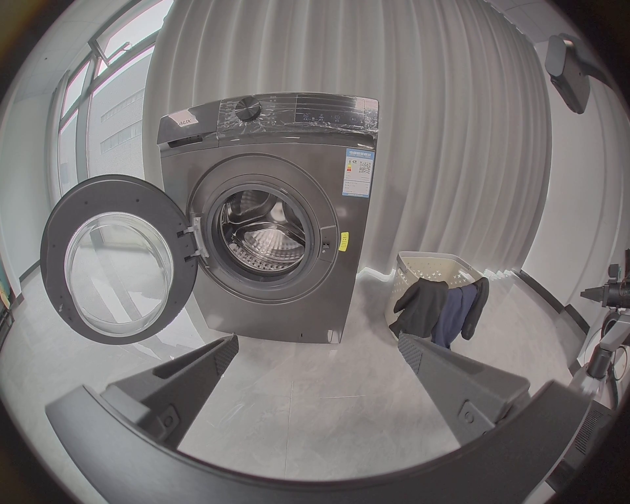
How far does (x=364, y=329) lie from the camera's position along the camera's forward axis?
2.490ft

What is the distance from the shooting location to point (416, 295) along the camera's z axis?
1.722ft

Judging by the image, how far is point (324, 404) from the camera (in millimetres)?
455

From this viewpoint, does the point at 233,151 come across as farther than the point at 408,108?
No

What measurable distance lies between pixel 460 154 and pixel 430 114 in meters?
0.322

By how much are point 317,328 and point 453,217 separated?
113.4 cm

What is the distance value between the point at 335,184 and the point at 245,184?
0.222 m

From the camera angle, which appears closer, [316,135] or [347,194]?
[316,135]

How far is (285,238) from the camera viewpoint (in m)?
0.780

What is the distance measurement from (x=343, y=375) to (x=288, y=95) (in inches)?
34.32

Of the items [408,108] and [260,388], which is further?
[408,108]

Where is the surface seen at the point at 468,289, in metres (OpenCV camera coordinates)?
(0.590, 0.145, 0.510)

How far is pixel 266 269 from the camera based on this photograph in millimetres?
591

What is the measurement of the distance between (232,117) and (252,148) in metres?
0.093

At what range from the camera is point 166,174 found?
1.210ft

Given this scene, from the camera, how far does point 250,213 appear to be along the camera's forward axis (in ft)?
2.374

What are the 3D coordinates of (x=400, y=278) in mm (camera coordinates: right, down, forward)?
(357, 111, 659)

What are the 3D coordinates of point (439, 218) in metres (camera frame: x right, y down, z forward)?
(0.854, -0.231, 1.001)

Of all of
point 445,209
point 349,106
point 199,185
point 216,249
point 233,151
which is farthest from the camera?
point 445,209

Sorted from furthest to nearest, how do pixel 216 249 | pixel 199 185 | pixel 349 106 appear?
pixel 216 249
pixel 199 185
pixel 349 106

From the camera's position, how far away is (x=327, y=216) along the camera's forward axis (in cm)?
42.9

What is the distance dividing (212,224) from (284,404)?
24.42 inches

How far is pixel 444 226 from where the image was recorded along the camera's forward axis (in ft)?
3.246
